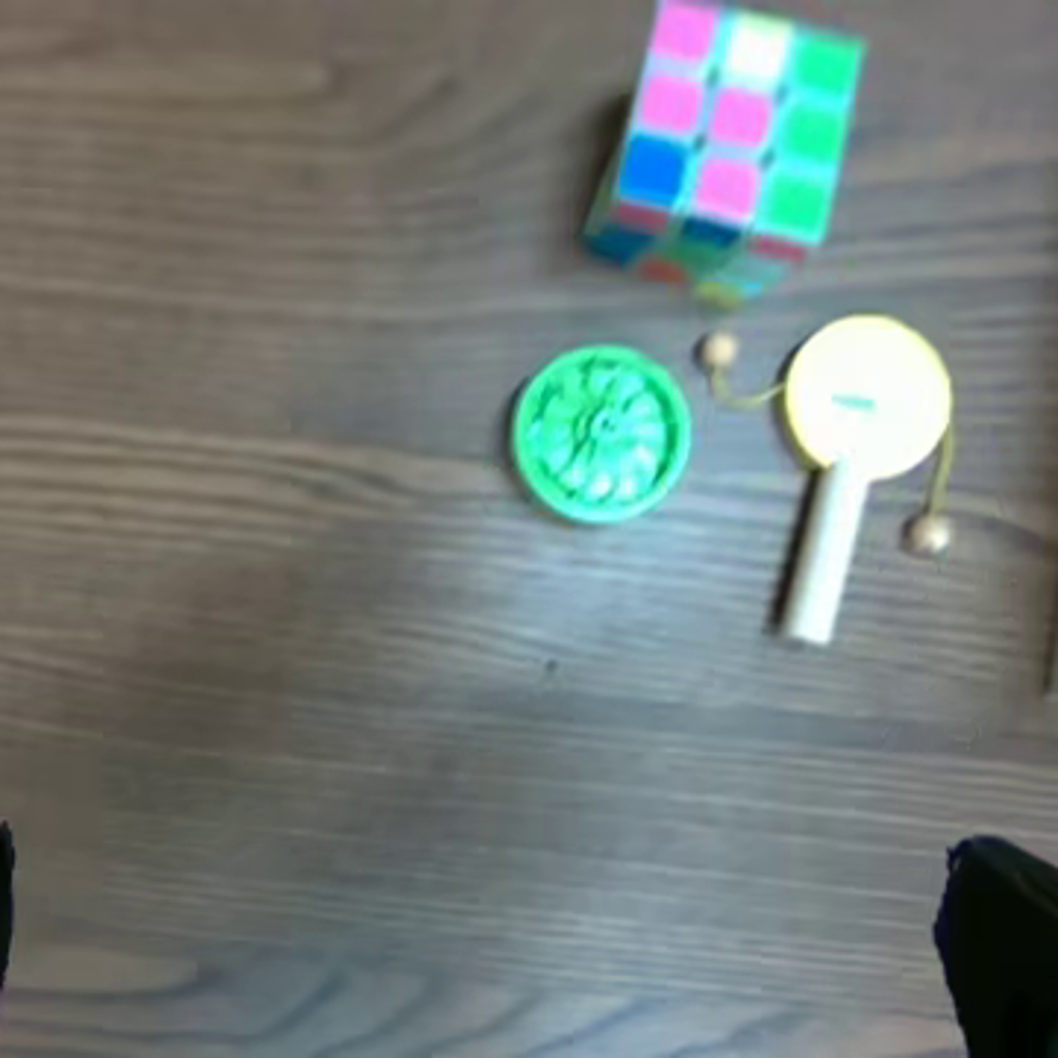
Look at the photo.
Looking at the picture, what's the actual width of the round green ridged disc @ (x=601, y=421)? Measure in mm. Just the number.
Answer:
51
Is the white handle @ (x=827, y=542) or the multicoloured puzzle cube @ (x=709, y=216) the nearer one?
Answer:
multicoloured puzzle cube
